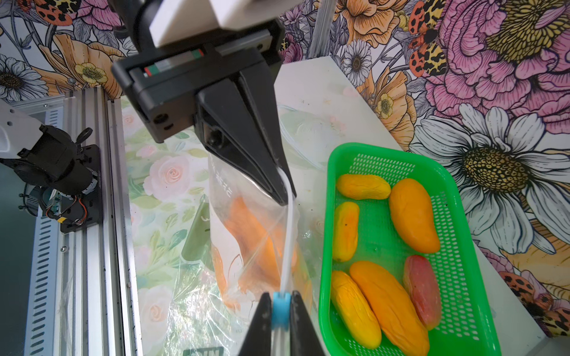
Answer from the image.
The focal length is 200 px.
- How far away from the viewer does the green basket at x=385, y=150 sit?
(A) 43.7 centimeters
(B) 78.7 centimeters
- A
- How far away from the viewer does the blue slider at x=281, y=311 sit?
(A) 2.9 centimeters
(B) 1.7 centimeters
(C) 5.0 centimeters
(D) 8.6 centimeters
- D
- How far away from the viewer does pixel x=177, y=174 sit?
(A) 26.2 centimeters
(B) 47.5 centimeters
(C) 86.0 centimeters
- B
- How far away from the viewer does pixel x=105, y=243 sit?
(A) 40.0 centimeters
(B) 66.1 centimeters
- A
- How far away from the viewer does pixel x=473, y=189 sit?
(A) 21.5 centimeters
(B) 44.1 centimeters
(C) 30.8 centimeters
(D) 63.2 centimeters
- B
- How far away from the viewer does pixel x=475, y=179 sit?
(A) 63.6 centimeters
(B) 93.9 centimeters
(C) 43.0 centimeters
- C
